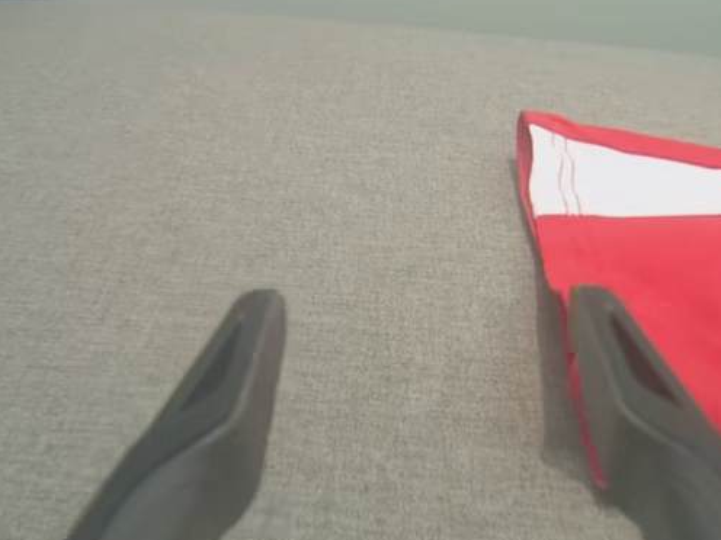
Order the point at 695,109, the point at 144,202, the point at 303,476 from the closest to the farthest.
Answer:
the point at 303,476 < the point at 144,202 < the point at 695,109

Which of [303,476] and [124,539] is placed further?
[303,476]

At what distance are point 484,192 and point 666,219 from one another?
0.222 feet

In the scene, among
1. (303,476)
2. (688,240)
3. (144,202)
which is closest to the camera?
(303,476)

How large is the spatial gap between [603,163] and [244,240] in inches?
5.18

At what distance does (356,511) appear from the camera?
178 millimetres

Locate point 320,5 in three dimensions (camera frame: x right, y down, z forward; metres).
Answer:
(-0.039, -0.249, 0.665)

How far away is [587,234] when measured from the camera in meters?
0.233

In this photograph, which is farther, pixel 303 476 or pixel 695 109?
pixel 695 109

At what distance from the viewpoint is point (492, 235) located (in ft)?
0.822

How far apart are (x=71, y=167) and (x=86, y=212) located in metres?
0.031

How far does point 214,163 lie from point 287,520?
0.490 ft

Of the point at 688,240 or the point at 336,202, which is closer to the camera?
the point at 688,240

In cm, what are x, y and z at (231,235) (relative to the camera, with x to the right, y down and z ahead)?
(-4.4, -1.2, 24.9)

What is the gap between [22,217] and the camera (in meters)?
0.254

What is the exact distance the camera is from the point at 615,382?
83mm

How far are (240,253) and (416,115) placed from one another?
11.7cm

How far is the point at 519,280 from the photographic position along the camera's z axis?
233mm

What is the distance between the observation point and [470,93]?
336 millimetres

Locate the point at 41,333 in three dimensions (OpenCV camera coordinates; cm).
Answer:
(-9.1, 1.8, 21.7)

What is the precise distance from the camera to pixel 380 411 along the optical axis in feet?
0.647

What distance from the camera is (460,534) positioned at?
0.572ft
